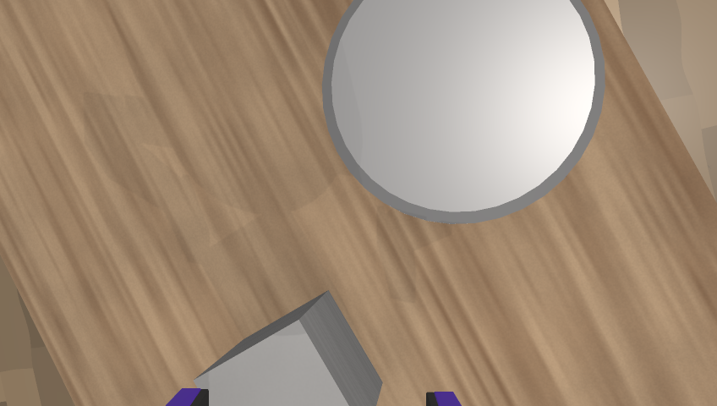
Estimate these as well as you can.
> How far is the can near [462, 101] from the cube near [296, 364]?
9.5 cm
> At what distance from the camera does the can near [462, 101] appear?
14.7 cm
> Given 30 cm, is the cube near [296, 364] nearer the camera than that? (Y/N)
Y
